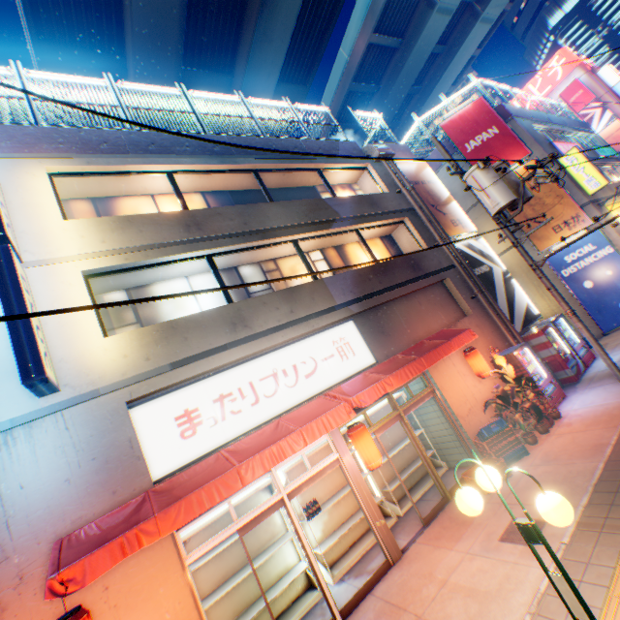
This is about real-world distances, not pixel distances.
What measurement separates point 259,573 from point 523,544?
544cm

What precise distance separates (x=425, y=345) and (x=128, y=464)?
7.83 metres

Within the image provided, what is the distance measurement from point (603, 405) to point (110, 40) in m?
27.3

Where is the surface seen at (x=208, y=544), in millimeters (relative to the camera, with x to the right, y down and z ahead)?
(-1794, 4162, 5492)

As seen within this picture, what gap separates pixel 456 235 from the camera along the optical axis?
1349 cm

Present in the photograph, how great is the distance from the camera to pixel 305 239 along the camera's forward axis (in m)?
10.1

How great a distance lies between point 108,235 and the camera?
7.17m

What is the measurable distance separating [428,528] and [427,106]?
3542 centimetres

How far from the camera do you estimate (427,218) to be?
1349 cm

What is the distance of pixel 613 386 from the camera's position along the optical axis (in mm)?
9156

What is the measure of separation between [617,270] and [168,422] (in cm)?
1947

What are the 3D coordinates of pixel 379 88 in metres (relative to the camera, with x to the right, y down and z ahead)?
(6.10, -19.48, 27.28)

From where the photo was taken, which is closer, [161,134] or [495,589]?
[495,589]

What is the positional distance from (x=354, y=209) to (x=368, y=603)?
35.8 feet

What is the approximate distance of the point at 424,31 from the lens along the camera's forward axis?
75.2 feet

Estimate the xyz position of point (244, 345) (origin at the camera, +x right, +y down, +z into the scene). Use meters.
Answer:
(-1.55, 0.84, 7.33)

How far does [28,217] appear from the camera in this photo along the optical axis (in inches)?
261

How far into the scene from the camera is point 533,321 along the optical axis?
12.8 m

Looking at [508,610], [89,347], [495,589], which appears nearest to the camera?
[508,610]

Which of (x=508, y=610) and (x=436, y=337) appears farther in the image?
(x=436, y=337)

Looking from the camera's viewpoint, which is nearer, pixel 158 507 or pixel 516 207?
pixel 158 507

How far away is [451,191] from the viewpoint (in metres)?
17.8

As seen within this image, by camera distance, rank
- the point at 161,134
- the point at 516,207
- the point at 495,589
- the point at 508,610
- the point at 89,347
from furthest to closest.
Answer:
the point at 516,207 → the point at 161,134 → the point at 89,347 → the point at 495,589 → the point at 508,610
